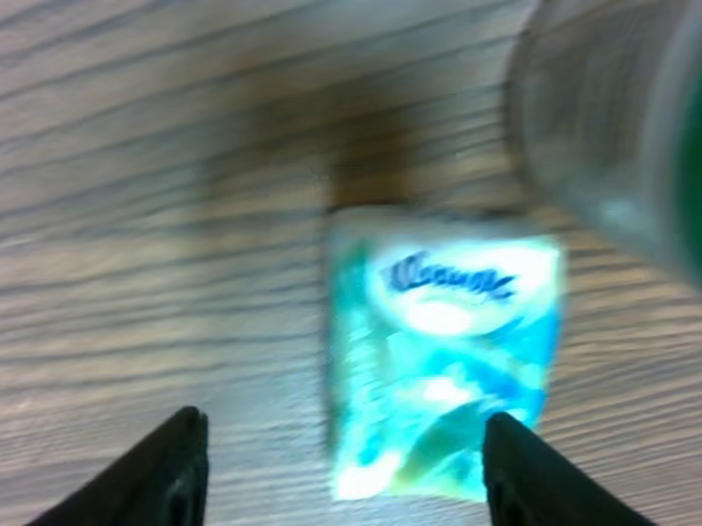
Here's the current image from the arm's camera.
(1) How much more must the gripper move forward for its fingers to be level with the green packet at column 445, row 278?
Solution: It's 2.2 centimeters.
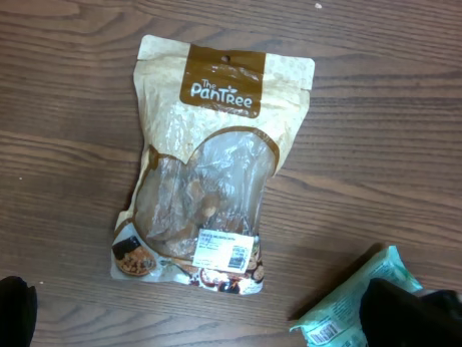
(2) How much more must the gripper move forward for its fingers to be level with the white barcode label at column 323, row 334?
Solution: It's 14.6 centimeters.
